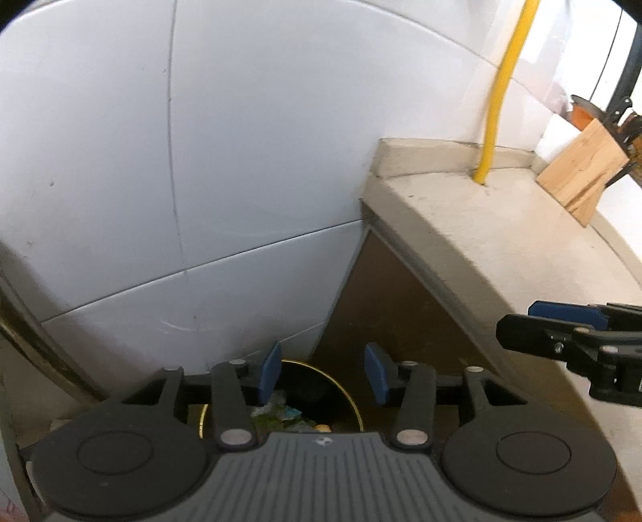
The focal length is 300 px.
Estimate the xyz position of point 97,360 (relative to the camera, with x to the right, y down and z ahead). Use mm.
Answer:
(-262, 97, 265)

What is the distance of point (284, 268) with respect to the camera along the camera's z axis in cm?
35.2

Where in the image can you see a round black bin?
[341,386]

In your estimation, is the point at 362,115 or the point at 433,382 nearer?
the point at 433,382

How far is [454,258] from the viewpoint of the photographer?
25.5 cm

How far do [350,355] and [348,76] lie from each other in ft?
1.40

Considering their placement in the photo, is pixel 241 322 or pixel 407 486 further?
pixel 241 322

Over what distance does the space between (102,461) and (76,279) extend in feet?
0.72

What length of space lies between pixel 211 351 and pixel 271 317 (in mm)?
102

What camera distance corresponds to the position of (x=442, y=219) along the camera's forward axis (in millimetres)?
276

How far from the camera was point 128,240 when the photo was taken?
0.658ft

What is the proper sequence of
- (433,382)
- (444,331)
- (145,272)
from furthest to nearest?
(444,331) → (145,272) → (433,382)

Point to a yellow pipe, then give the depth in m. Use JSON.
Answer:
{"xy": [500, 100], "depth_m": 0.297}

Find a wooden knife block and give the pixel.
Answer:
[582, 169]

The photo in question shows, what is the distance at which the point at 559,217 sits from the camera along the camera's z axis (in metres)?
0.42

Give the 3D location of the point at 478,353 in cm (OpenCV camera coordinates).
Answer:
(16.5, 8.1, 27.9)

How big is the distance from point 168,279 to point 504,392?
0.903ft

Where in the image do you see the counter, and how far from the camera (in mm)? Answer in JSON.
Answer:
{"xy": [502, 241], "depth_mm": 283}

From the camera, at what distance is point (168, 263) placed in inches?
9.63

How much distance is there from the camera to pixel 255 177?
23.4cm

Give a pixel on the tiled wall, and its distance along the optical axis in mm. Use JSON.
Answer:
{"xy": [201, 161], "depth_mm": 193}

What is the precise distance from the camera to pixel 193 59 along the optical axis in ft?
0.43
